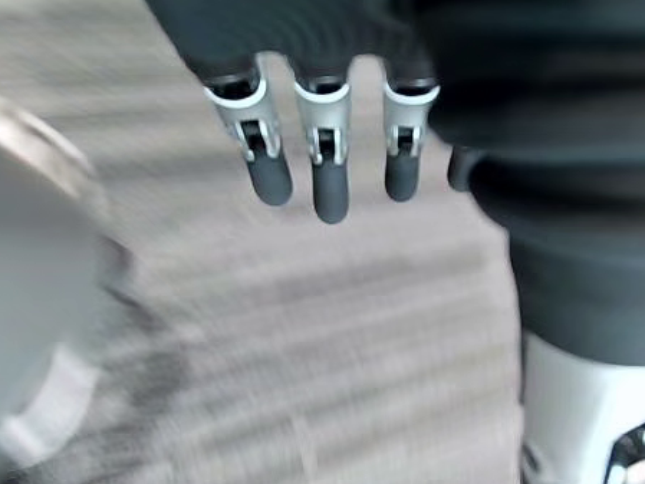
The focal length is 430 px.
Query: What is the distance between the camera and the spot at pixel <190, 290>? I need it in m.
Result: 0.574
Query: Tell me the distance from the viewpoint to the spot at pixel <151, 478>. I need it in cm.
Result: 54.4
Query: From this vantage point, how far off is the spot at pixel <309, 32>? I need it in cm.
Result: 8.8
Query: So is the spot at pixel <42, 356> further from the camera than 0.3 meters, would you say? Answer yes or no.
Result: no
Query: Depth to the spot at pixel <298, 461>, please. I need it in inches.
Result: 23.5
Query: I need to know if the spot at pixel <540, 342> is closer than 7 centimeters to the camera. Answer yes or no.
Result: no
